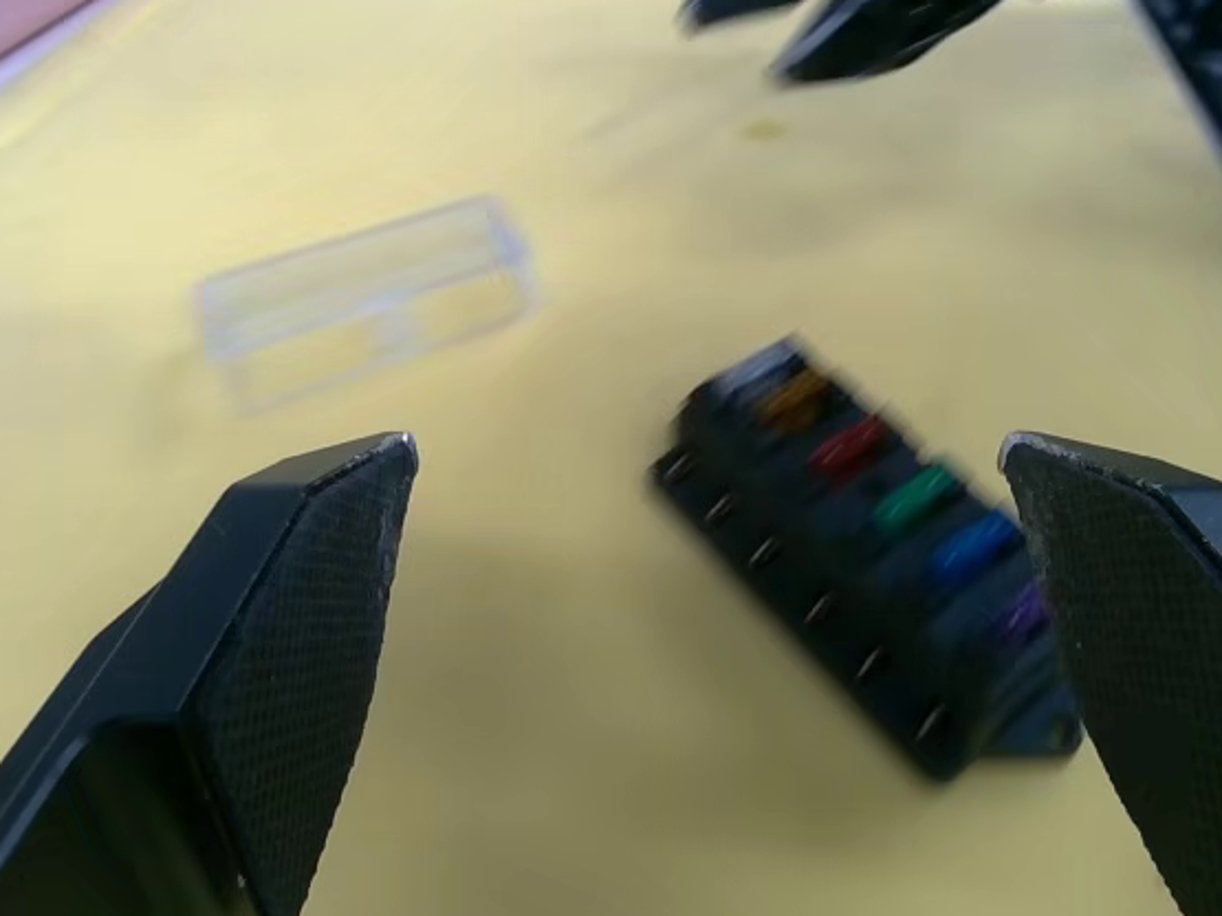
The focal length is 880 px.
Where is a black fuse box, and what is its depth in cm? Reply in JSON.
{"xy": [864, 542], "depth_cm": 16.7}
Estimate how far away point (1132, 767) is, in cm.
7.5
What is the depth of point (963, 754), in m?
0.15
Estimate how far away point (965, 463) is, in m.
0.22
